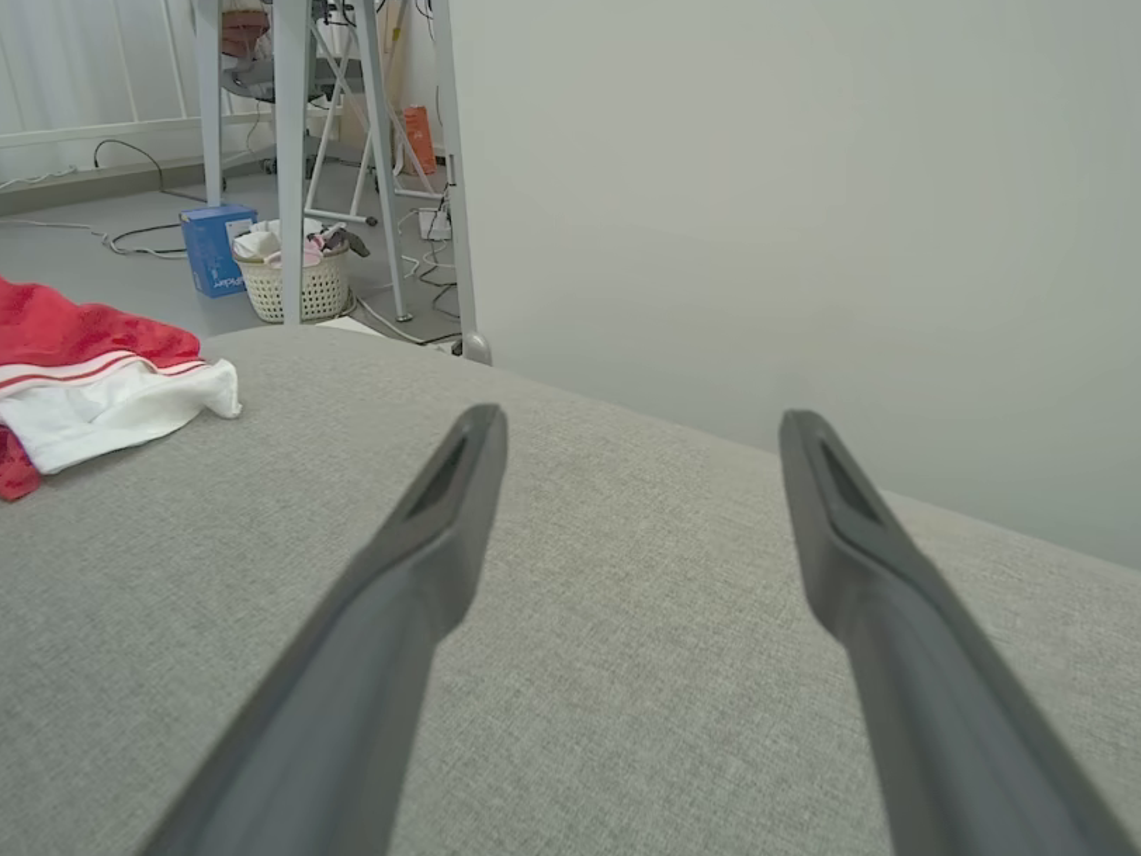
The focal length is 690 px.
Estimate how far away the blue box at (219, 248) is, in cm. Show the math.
Real span ≈ 21.7 cm
Endpoints: (219, 205), (219, 295)
Span in pixels = 295 - 205 = 90 px
Distance from the camera = focal length × real span / span in pixels = 690 × 21.7 / 90 = 166.4 cm
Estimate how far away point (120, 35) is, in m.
2.575
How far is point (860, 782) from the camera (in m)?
0.208
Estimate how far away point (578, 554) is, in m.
0.300
